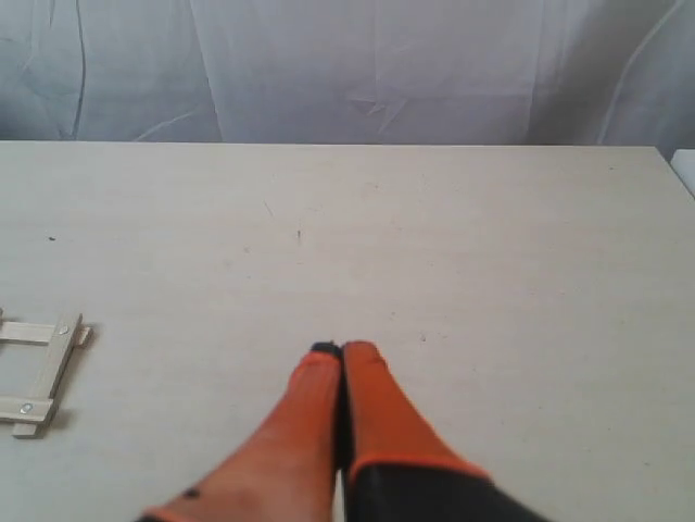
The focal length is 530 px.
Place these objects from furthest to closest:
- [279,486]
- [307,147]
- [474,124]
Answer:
[474,124] > [307,147] > [279,486]

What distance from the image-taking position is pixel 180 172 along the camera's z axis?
65.9 centimetres

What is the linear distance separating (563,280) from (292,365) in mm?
270

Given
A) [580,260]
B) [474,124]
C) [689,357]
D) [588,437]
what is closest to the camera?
[588,437]

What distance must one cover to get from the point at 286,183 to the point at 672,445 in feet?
1.477

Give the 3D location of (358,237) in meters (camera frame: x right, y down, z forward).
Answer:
(0.014, -0.001, 0.565)

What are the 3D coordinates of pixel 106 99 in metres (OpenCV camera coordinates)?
(-0.357, -0.207, 0.806)

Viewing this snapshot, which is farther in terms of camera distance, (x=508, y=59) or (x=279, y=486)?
(x=508, y=59)

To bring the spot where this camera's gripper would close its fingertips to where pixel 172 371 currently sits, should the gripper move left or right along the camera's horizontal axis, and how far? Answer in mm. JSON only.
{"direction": "left", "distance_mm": 143}

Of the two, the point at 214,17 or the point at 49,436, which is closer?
the point at 49,436

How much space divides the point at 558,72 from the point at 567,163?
0.141m

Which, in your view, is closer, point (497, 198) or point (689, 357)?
point (689, 357)

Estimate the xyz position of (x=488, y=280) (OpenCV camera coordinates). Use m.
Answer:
(0.137, 0.040, 0.517)

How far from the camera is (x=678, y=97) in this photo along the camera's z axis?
2.392 feet

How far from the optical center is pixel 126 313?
0.492 m

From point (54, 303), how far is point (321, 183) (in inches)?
12.00

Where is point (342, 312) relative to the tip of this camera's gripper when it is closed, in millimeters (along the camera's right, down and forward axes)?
(-2, 36, 368)

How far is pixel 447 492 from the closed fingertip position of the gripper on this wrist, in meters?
0.056

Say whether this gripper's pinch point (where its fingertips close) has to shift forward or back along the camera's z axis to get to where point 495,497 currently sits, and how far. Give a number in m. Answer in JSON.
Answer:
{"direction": "back", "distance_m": 0.055}

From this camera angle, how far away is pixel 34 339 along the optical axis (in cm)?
46.2

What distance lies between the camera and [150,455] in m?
0.394

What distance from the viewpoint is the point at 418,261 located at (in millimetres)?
537

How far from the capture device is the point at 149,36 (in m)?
0.735

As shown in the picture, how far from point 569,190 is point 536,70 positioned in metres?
0.195

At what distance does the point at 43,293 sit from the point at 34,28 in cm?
44.1

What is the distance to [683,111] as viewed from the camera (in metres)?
0.743

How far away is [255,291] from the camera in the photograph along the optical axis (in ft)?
1.670
